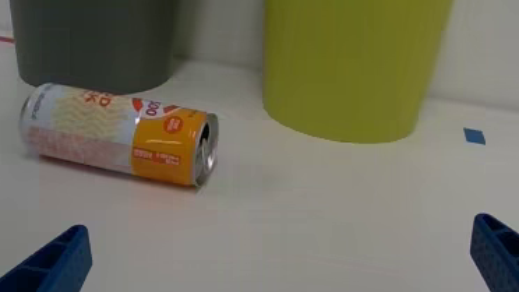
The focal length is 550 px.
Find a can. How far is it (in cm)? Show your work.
Location: (131, 136)
Edge pixels: (21, 110), (215, 153)
Span in the image = √((215 − 21)² + (153 − 110)²) = 199 px
Actual span ≈ 14.0 cm
Distance = focal length × actual span ÷ span in the image = 550 × 14.0 ÷ 199 = 38.7 cm
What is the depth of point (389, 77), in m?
0.483
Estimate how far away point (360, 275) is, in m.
0.317
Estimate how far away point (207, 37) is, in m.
0.681
